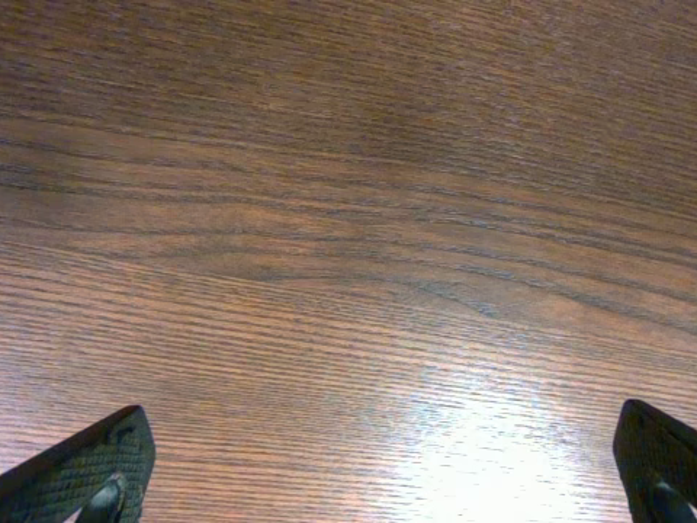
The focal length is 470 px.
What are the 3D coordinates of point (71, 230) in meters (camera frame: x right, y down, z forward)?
(-0.075, -0.008, 0.134)

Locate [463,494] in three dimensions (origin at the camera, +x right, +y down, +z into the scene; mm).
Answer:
(41, 83, 164)

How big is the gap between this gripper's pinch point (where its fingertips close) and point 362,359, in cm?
5.4

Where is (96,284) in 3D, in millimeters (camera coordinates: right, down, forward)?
(-70, 6, 137)

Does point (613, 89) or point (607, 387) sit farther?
point (607, 387)

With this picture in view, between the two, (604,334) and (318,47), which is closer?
(318,47)

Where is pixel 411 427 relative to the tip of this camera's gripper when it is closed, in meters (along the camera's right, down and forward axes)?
(0.014, 0.022, 0.061)

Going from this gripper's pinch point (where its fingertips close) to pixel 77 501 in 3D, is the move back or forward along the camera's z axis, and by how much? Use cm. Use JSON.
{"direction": "back", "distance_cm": 1.9}

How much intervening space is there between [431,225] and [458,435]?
73mm

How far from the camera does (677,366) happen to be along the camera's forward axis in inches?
6.26

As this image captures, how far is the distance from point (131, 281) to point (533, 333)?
124mm

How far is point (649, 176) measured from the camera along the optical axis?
142 millimetres

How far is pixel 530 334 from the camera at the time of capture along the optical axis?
0.152 metres

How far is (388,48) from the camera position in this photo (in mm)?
129

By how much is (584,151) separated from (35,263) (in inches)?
6.34

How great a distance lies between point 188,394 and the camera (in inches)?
5.79

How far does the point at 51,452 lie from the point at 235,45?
10.1 centimetres

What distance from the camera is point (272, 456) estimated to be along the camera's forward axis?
154 mm

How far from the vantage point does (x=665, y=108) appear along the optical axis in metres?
0.138

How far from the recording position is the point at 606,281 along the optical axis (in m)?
0.149

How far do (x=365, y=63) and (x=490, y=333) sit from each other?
91 millimetres

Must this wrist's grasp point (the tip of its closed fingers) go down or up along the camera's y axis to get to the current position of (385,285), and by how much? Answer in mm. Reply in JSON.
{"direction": "up", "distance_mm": 27}

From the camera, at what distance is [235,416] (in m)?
0.150

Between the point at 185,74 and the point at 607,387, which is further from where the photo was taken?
the point at 607,387
